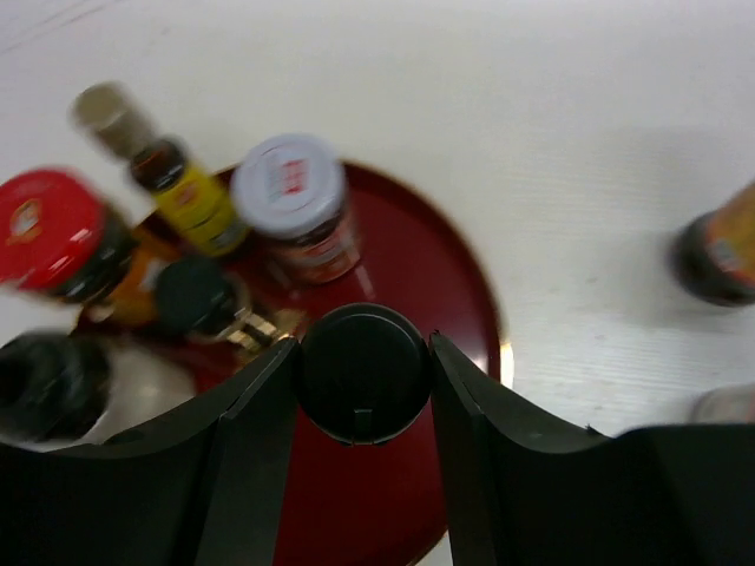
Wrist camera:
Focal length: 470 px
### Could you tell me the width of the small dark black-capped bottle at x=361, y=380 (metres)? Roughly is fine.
0.04 m

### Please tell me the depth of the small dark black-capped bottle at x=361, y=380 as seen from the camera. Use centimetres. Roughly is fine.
13 cm

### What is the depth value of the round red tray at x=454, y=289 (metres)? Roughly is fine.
0.33 m

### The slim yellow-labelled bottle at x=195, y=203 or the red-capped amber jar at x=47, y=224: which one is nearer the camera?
the red-capped amber jar

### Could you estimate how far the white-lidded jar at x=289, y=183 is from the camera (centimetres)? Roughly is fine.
26 cm

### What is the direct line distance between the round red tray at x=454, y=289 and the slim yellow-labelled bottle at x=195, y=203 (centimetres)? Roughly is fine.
18 cm

